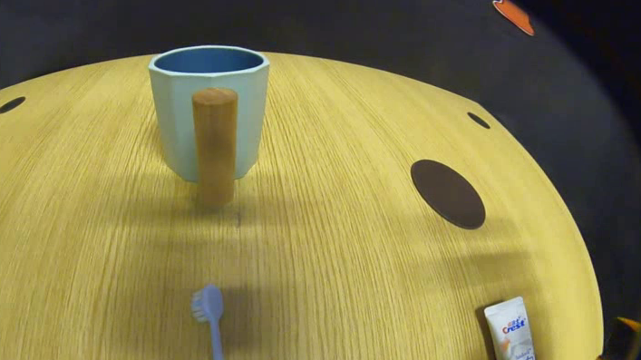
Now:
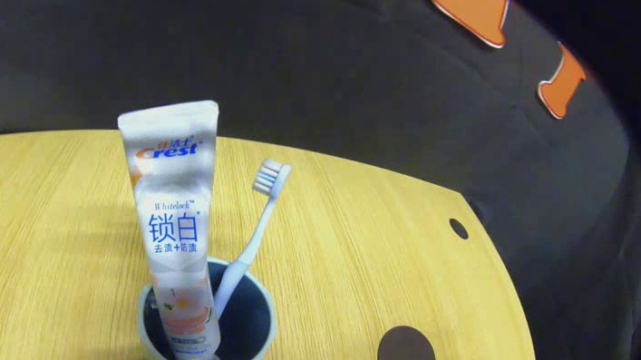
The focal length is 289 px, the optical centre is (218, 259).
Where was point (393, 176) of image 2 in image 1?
[403, 77]
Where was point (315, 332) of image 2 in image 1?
[341, 154]
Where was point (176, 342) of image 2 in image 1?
moved
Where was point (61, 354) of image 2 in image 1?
[91, 179]
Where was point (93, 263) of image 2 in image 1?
[128, 121]
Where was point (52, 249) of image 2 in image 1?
[92, 121]
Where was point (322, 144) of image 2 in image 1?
[328, 50]
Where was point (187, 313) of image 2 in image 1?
moved
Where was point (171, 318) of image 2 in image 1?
moved
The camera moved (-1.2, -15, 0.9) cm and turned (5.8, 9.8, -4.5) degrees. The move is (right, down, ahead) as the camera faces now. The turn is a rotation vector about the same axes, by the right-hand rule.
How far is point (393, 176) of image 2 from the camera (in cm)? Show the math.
Match in image 1: (403, 77)
Lens distortion: too large to triangulate
Estimated depth ≈ 43.9 cm
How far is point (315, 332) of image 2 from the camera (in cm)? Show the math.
Match in image 1: (341, 154)
Lens distortion: too large to triangulate
Estimated depth ≈ 24.4 cm
